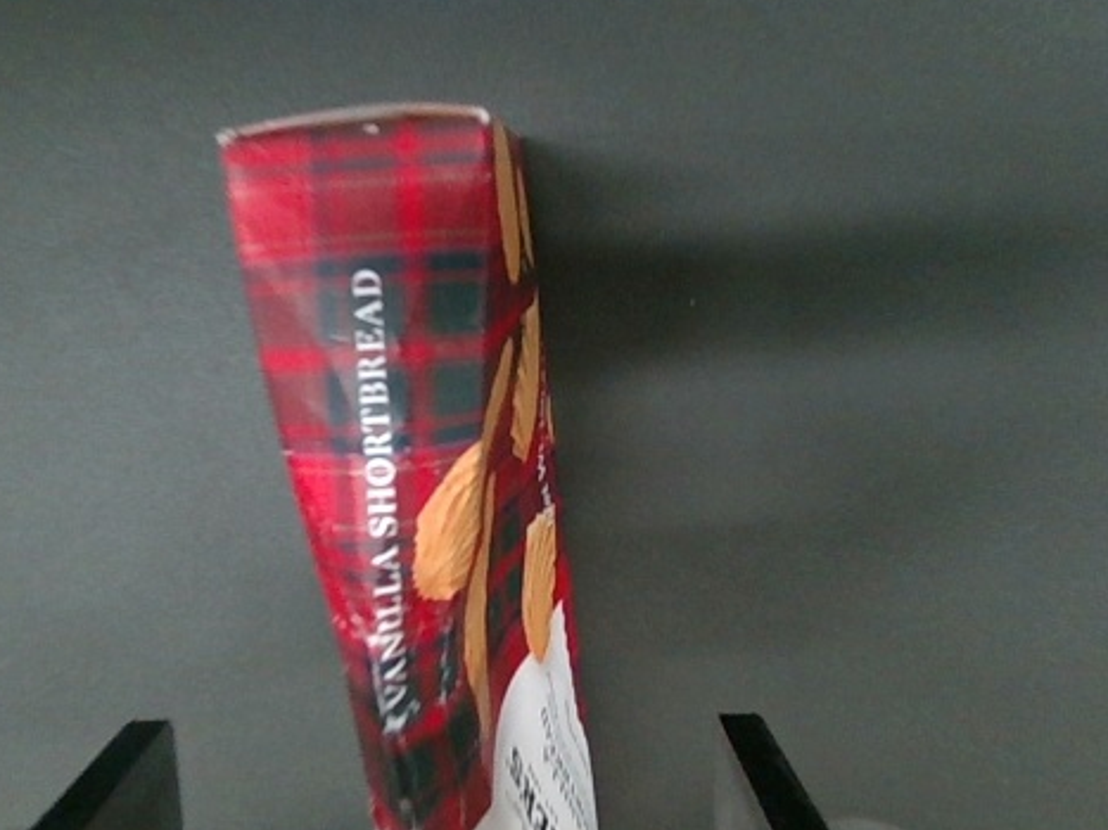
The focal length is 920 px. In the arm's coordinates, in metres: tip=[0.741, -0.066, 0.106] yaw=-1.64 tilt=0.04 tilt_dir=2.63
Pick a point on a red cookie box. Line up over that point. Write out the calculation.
Red cookie box: pixel (395, 373)
Going straight down, the gripper lands at: (439, 726)
Offset right in the image: about -0.003 m
Offset up in the image: about 0.066 m
Image right, in the arm's axes = (cos(yaw), sin(yaw)) = (cos(-1.64), sin(-1.64)) = (-0.069, -0.998)
Image up, in the arm's axes = (-sin(yaw), cos(yaw)) = (0.998, -0.069)
Move = offset right * image right + offset up * image up = -0.003 * (-0.069, -0.998) + 0.066 * (0.998, -0.069) = (0.066, -0.002) m
Goal = tip + move = (0.741, -0.066) + (0.066, -0.002) = (0.807, -0.068) m
Length of the move = sqrt(0.066^2 + (-0.002)^2) = 0.066 m
Lined up to begin with (within 0.02 m)? 0.066 >= 0.02, so no
